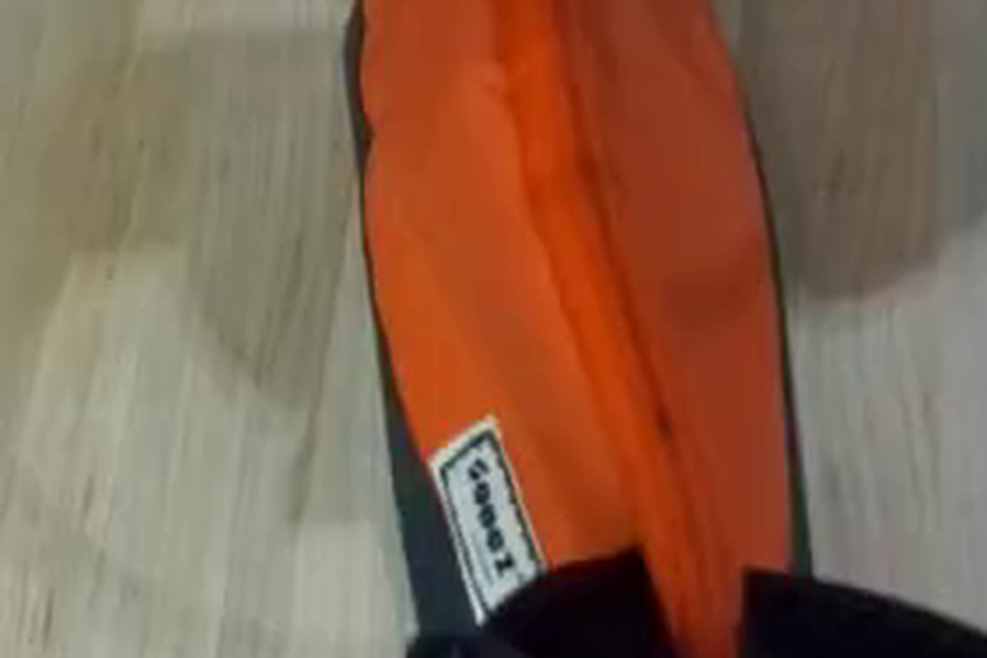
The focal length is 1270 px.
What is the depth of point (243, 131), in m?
0.330
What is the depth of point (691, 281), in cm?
21.5
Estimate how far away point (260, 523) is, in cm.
29.3
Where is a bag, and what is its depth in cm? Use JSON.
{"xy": [568, 194], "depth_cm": 20.7}
